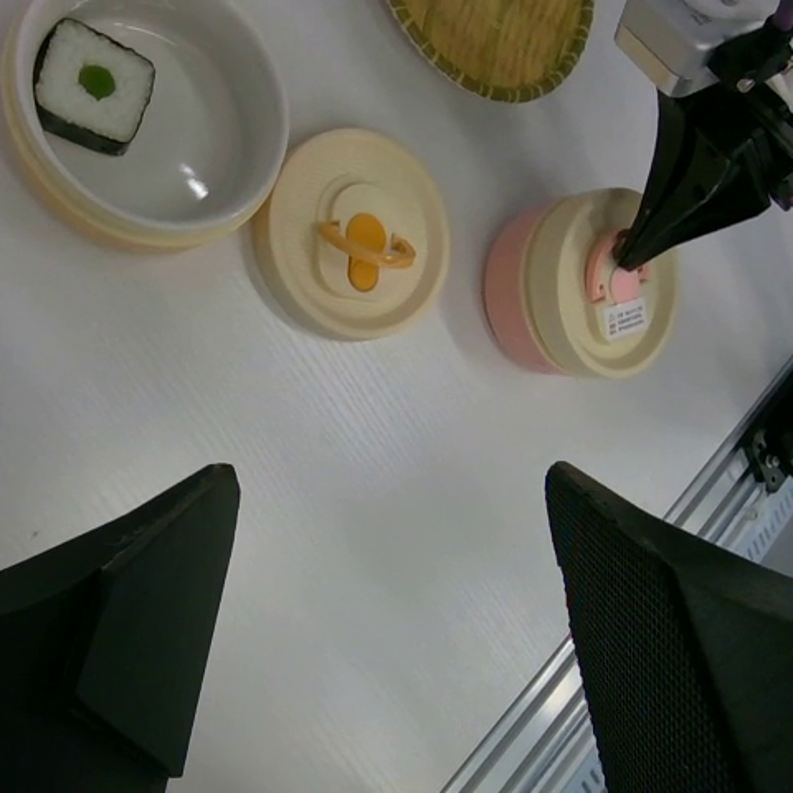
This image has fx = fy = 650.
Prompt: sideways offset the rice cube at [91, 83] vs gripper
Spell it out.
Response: left: five inches

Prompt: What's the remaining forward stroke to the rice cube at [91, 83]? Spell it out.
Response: seven inches

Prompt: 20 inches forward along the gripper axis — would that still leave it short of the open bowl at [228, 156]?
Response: nope

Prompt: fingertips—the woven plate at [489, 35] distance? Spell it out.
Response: fourteen inches

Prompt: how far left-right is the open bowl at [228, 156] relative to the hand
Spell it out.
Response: left: three inches

